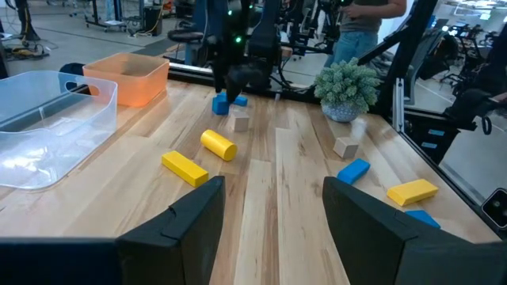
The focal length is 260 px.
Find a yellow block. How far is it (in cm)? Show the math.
Location: (177, 162)
Edges: (179, 176), (190, 160)
Size in pixels = √((190 - 179)² + (176 - 160)²) = 19 px
Actual size ≈ 2.7 cm
Distance = focal length · actual size / size in pixels = 260 · 2.7 / 19 = 36.9 cm
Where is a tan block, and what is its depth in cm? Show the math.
Location: (345, 147)
Edges: (335, 142), (355, 152)
Size in pixels = √((355 - 335)² + (152 - 142)²) = 22 px
Actual size ≈ 4.1 cm
Distance = focal length · actual size / size in pixels = 260 · 4.1 / 22 = 48.5 cm
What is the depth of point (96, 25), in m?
5.37
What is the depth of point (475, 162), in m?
1.85
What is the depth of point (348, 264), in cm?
8.5
